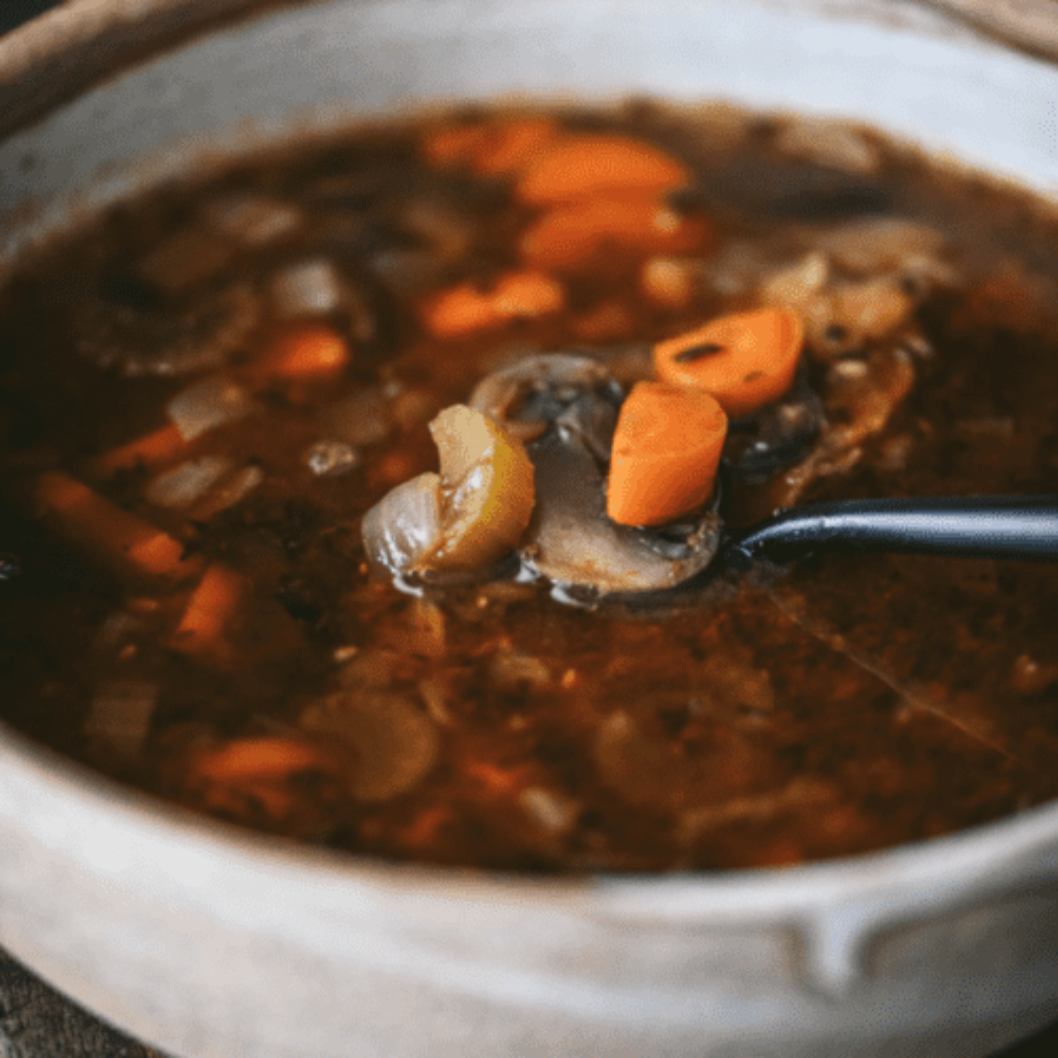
In this image, the depth of the mushroom slice on spoon at (578, 483) is roughly 27.7 centimetres.
Based on the photo, the length of the sliced mushroom at (166, 333) is estimated at 3.1 centimetres.
The real-world length of the chopped onion at (252, 219) comes to approximately 1.8 centimetres.
The picture puts the chopped onion at (252, 219) at a depth of 33.6 centimetres.
Along the camera's viewing axis, the orange carrot piece at (606, 231) is 33.3 centimetres out.
Taking its longest dimension, the orange carrot piece at (606, 231) measures about 3.4 centimetres.
